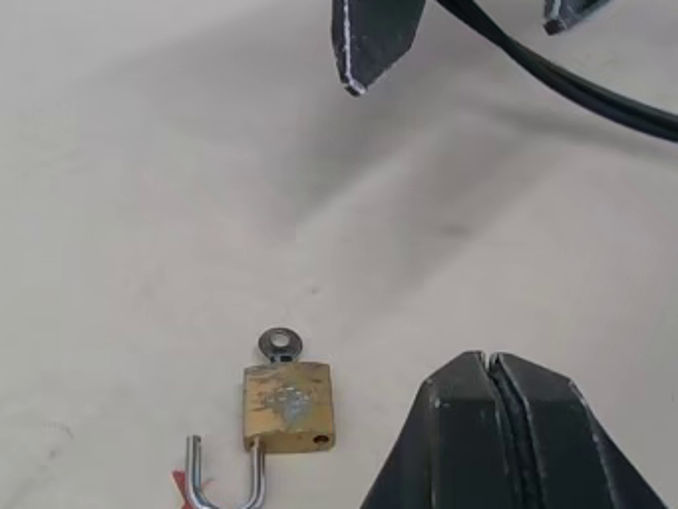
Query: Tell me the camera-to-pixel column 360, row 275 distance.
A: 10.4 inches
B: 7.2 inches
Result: A
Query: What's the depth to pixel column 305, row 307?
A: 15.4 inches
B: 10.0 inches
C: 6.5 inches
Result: B
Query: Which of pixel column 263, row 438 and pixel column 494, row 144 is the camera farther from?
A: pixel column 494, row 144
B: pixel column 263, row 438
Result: A
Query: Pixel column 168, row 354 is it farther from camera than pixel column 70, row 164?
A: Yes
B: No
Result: B
